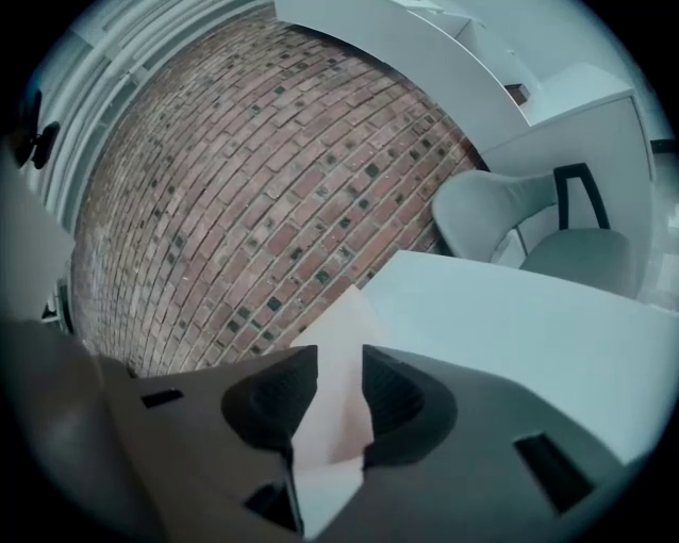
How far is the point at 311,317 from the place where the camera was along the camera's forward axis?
0.527 meters

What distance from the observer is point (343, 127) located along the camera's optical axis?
16.91 inches

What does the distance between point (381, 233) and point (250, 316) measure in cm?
52.3

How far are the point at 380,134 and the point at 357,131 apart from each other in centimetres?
8.3

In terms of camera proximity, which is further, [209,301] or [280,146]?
[209,301]

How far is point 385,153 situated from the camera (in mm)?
459

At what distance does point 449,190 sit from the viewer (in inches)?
16.86

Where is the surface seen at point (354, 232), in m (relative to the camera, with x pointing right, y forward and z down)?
(0.048, 0.494, -0.122)

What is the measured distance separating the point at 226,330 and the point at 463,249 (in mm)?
826

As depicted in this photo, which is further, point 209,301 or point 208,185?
point 209,301

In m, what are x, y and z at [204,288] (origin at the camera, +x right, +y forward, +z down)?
(-0.475, 0.471, 0.060)

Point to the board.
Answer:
(337, 340)

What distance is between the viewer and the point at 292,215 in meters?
0.466

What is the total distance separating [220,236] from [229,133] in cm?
37.2

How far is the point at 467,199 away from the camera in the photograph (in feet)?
1.343

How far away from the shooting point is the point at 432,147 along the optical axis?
467mm

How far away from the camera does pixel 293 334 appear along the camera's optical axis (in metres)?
0.531

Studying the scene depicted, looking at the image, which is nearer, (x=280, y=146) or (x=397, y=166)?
(x=280, y=146)
